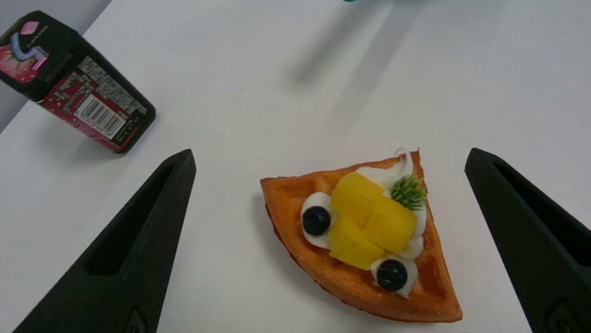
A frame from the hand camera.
Give me the range from the camera to the spot at pixel <222, 310>. Reply in plain English.
199 mm from the camera.
Estimate the distance from the camera to the spot at pixel <252, 63>. Reply in plain English.
The depth is 260 mm.
If I'm looking through this camera, how far away is the spot at pixel <545, 56>? Reply in plain English.
Looks like 215 mm.
how far away is the spot at pixel <570, 3> from the camera in this shot
Reply in plain English.
225 mm or so.
Is the spot at pixel <325, 78> at less than 500 mm from the camera?
Yes.
Give me the direct distance from the spot at pixel <473, 74> to the spot at pixel <570, 3>. Reply in plain English.
81 mm
Estimate, in the real 3D scene, the distance from the spot at pixel <51, 202> to the spot at pixel <222, 310>. Reply in plain English.
I get 148 mm.
How far off is the spot at pixel <51, 202> from whoever took this picture? Reply in plain English.
About 250 mm from the camera.
